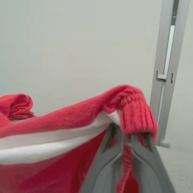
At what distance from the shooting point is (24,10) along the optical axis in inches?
35.29

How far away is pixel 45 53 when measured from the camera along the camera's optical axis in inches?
35.41

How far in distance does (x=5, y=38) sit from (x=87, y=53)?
0.43 metres

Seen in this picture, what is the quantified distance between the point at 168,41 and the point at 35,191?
0.65m

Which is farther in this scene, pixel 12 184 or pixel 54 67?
pixel 54 67

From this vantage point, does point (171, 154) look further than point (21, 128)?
Yes

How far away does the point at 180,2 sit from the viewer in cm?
62.1

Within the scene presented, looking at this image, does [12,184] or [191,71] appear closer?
[12,184]

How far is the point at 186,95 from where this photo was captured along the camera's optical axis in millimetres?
673

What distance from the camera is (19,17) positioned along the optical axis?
915 millimetres

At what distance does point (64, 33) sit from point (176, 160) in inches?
25.42

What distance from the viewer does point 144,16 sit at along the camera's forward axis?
68.0cm

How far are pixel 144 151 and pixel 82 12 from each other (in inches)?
30.73

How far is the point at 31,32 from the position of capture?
2.973ft

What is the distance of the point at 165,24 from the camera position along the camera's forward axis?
0.66m

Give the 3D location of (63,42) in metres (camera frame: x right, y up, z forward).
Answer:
(-0.132, 0.216, 0.847)

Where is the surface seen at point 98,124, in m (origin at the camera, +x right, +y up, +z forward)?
(0.001, -0.015, 0.105)

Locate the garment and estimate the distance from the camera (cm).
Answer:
(22, 139), 12.9 cm
